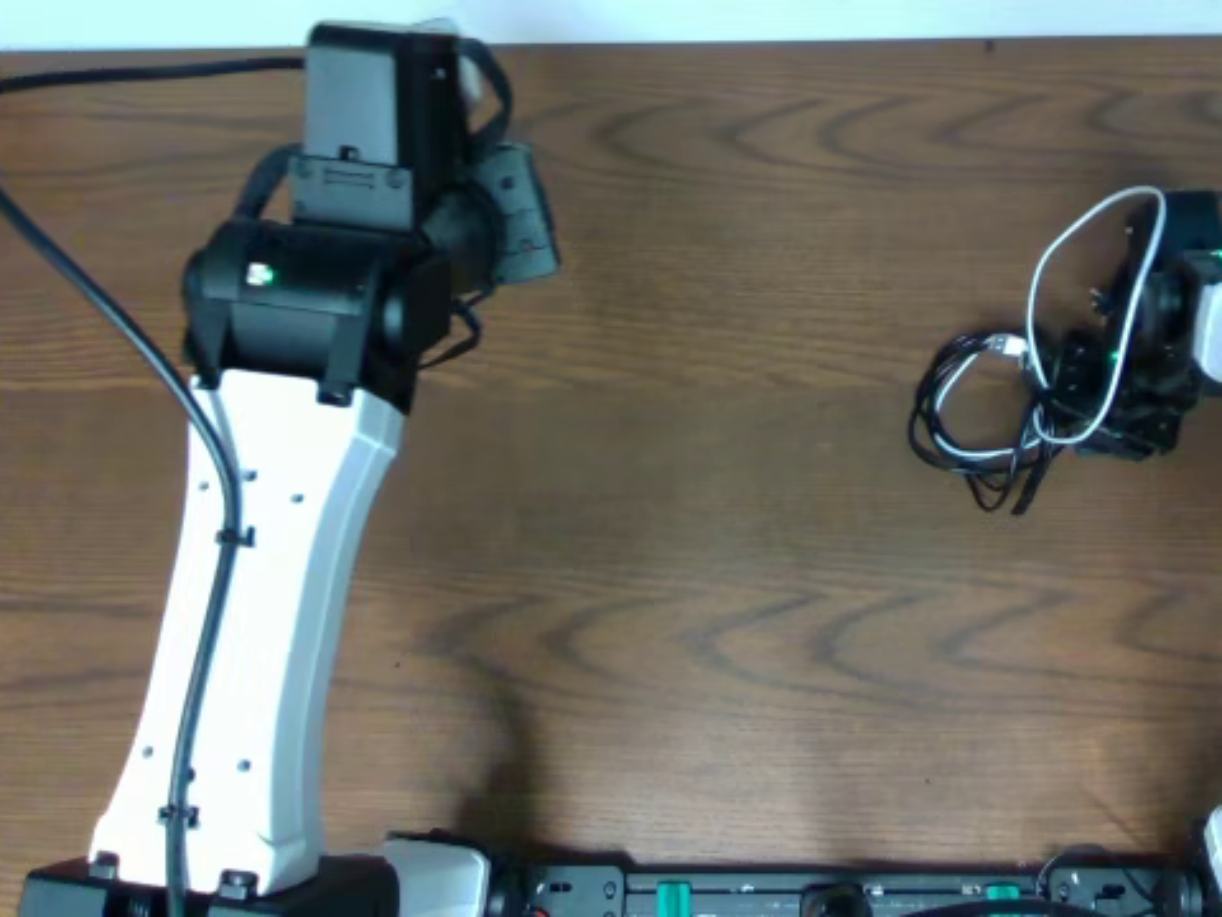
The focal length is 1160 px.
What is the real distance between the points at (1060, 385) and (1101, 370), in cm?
3.0
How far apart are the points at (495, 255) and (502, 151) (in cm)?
5.3
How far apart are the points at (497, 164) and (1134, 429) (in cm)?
50.3
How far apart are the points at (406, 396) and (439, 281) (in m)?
0.048
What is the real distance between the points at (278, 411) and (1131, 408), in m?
0.597
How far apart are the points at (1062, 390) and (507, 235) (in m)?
0.435
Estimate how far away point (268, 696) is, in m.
0.400
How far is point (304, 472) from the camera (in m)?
0.411
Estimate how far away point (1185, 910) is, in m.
0.692
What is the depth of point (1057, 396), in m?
0.837
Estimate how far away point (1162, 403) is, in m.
0.801
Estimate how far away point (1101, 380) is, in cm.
82.9
